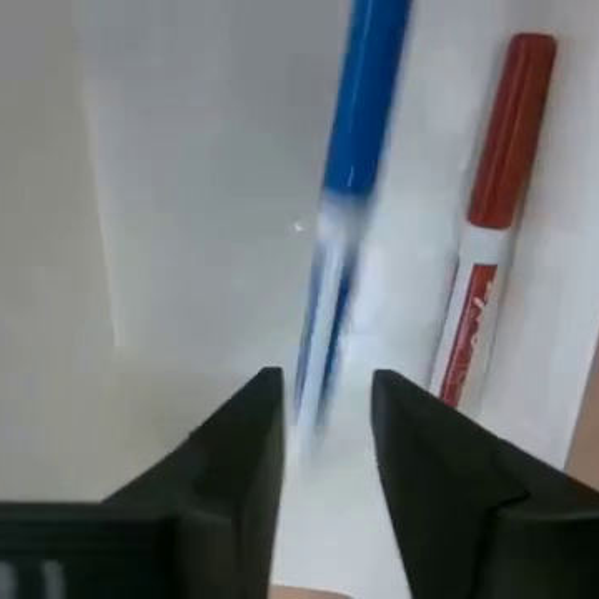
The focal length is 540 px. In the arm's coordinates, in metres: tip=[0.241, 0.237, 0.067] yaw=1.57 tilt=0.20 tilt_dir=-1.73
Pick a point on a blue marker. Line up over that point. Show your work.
Blue marker: at (371, 105)
Spot straight below the gripper: (360, 308)
Error right in the image ≈ 0.001 m
Error up in the image ≈ 0.058 m
Image right, in the arm's axes = (cos(yaw), sin(yaw)) = (cos(1.57), sin(1.57)) = (0.001, 1.000)
Image up, in the arm's axes = (-sin(yaw), cos(yaw)) = (-1.000, 0.001)
Move = error right · image right + error up · image up = 0.001 · (0.001, 1.000) + 0.058 · (-1.000, 0.001) = (-0.058, 0.001) m
Goal = tip + move = (0.241, 0.237) + (-0.058, 0.001) = (0.183, 0.238) m
Length of the move = √((-0.058)² + 0.001²) = 0.058 m
Lined up before the move (within 0.02 m)? 0.058 ≥ 0.02, so no
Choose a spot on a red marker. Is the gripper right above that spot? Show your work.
Red marker: at (508, 157)
Spot straight below the gripper: (360, 308)
Error right in the image ≈ 0.036 m
Error up in the image ≈ 0.046 m
Image right, in the arm's axes = (cos(yaw), sin(yaw)) = (cos(1.57), sin(1.57)) = (0.001, 1.000)
Image up, in the arm's axes = (-sin(yaw), cos(yaw)) = (-1.000, 0.001)
Move = error right · image right + error up · image up = 0.036 · (0.001, 1.000) + 0.046 · (-1.000, 0.001) = (-0.046, 0.036) m
Goal = tip + move = (0.241, 0.237) + (-0.046, 0.036) = (0.195, 0.273) m
Length of the move = √((-0.046)² + 0.036²) = 0.058 m
Lined up (within 0.02 m)? 0.058 ≥ 0.02, so no
